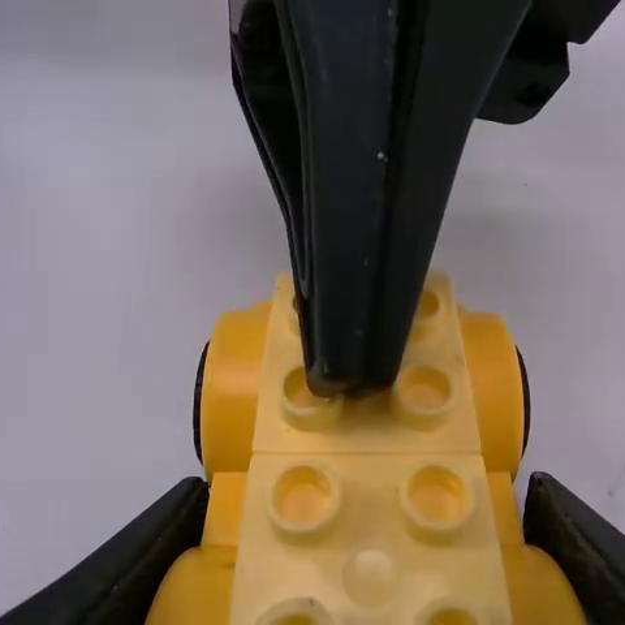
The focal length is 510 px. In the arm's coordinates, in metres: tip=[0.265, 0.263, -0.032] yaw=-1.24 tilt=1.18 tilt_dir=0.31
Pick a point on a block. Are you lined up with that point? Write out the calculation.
Block: at (370, 539)
Spot straight below the gripper: (366, 505)
Offset right in the image ≈ -0.001 m
Offset up in the image ≈ -0.015 m
Image right, in the arm's axes = (cos(yaw), sin(yaw)) = (cos(-1.24), sin(-1.24)) = (0.325, -0.946)
Image up, in the arm's axes = (-sin(yaw), cos(yaw)) = (0.946, 0.325)
Move = offset right × image right + offset up × image up = -0.001 × (0.325, -0.946) + (-0.015) × (0.946, 0.325) = (-0.015, -0.004) m
Goal = tip + move = (0.265, 0.263) + (-0.015, -0.004) = (0.250, 0.259) m
Distance to move = √((-0.015)² + (-0.004)²) = 0.016 m
Lined up (within 0.02 m)? 0.016 < 0.02, so yes
